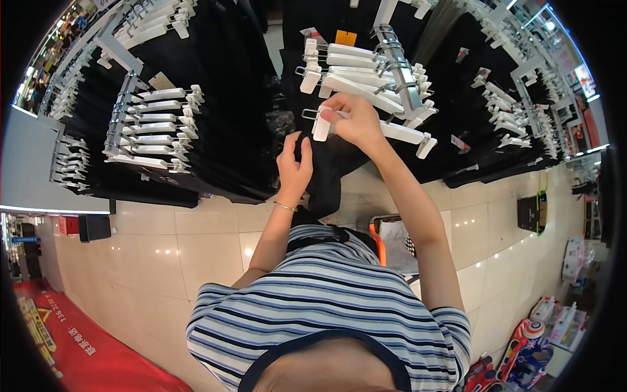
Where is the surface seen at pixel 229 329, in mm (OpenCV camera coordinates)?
(-87, 147, 173)

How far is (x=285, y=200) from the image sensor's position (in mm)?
376

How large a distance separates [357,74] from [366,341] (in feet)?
1.419

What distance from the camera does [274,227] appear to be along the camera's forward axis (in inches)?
15.19

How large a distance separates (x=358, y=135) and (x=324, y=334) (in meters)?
0.248

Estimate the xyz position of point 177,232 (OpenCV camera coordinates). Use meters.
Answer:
(-1.157, 0.322, 1.487)

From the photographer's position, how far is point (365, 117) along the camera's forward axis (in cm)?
25.5

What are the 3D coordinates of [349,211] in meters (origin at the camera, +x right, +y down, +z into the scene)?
(0.311, 0.117, 1.520)

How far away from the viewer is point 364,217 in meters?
1.519

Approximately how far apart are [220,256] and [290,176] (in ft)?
4.661

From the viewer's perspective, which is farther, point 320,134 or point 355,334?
point 320,134

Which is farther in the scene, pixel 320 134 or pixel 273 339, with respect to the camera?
pixel 320 134

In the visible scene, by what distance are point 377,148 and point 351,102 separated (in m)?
0.077

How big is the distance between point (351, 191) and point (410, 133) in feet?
4.009

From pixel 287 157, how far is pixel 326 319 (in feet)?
0.834

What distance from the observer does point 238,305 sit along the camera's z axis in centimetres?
20.2

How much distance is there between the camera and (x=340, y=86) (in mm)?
332

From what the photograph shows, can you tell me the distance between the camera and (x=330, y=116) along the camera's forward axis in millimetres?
291

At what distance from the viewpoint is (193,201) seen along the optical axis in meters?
1.398

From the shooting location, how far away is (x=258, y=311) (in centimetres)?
19.8
